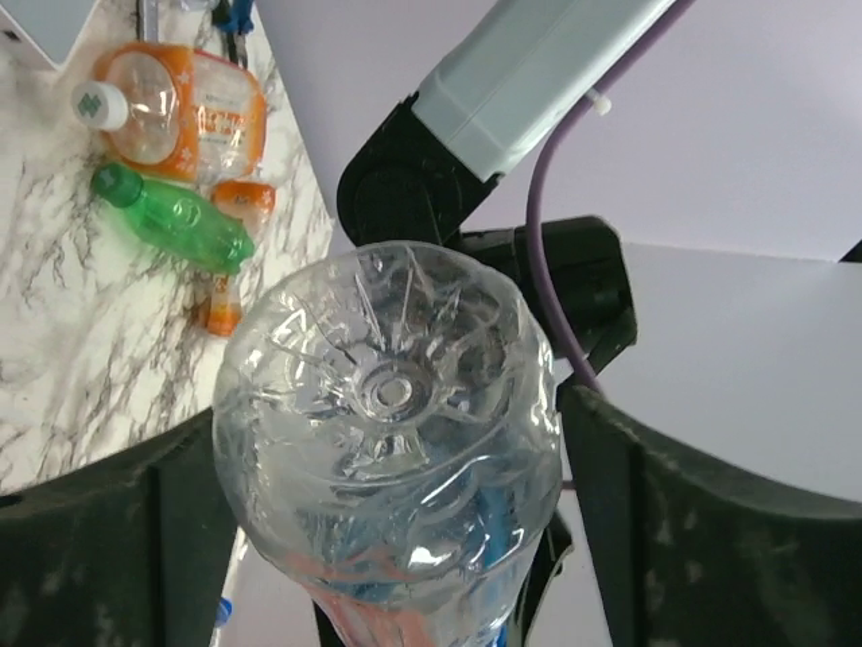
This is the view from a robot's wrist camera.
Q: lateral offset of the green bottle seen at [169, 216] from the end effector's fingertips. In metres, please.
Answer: 0.215 m left
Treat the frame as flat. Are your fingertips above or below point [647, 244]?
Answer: Below
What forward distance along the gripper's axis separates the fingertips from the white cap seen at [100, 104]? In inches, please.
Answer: 10.1 in
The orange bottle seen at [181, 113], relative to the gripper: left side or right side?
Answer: Left
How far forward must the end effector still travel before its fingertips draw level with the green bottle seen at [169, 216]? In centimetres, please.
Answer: 27.2 cm
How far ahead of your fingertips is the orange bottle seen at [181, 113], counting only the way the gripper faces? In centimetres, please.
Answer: 30.4 cm
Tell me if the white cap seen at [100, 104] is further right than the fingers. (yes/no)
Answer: No
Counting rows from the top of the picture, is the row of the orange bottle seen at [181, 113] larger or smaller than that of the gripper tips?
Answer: Smaller
